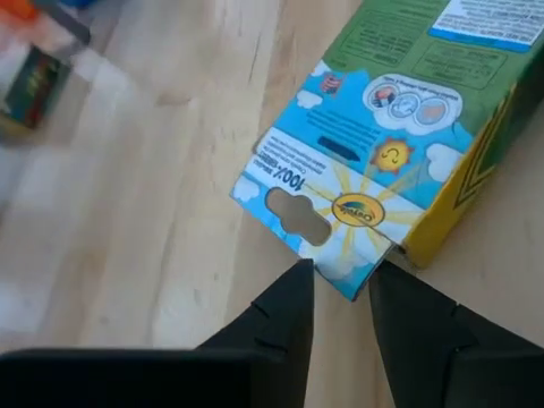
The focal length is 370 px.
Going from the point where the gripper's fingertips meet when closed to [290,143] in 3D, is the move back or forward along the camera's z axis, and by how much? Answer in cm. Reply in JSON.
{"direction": "forward", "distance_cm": 2.1}

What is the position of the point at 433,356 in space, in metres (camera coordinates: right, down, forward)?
(0.029, 0.027, 0.062)

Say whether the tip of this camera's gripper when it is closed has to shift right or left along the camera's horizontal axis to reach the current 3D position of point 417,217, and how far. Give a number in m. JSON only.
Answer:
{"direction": "right", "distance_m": 0.018}

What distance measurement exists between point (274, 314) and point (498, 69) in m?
0.089

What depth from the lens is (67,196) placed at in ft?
0.866

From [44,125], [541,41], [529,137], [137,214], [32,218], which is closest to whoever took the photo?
[541,41]

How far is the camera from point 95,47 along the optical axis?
0.341m

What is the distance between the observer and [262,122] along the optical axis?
0.625 ft

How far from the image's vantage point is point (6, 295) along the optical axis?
0.254 metres

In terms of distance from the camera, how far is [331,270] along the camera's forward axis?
0.345ft

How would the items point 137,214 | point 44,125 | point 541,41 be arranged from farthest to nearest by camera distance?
1. point 44,125
2. point 137,214
3. point 541,41

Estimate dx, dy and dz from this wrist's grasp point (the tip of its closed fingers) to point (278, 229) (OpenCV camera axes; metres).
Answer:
(-0.019, -0.012, 0.011)

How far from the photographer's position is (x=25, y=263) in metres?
0.257

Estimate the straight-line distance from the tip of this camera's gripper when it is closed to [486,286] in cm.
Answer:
4.6

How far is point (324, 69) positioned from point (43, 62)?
1.040 ft

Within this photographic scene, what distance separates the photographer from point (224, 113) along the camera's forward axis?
0.210m

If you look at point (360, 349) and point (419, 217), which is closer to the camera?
point (419, 217)

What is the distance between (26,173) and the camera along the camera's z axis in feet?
1.016

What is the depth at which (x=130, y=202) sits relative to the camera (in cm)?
22.2

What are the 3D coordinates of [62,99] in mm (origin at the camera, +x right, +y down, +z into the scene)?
(-177, -90, 332)

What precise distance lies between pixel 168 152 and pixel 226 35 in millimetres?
86

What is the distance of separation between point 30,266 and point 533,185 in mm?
284

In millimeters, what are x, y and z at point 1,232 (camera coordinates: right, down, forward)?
(-200, 22, 293)

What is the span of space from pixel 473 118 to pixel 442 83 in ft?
0.052

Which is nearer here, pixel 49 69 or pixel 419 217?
pixel 419 217

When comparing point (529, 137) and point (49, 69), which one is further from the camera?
point (49, 69)

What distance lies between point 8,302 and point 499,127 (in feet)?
0.949
